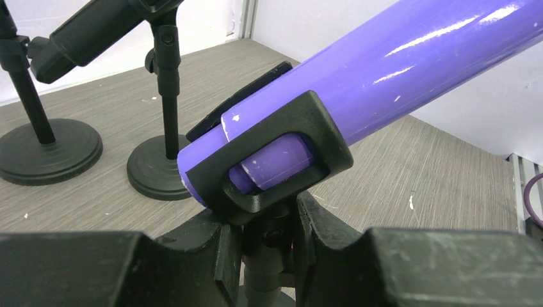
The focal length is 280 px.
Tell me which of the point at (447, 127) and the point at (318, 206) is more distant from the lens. point at (447, 127)
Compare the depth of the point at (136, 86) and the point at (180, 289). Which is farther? point at (136, 86)
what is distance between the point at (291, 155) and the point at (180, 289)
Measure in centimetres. 4.6
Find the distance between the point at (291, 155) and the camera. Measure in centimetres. 8.3
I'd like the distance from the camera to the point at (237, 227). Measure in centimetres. 10.1
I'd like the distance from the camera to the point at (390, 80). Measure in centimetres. 7.7
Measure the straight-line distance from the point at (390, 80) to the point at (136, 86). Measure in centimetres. 51.5
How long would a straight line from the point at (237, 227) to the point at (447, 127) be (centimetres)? 66.8
